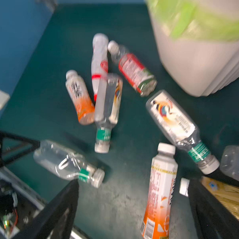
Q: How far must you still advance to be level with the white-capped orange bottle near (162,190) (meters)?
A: approximately 0.119 meters
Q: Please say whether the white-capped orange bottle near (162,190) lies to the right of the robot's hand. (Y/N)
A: Y
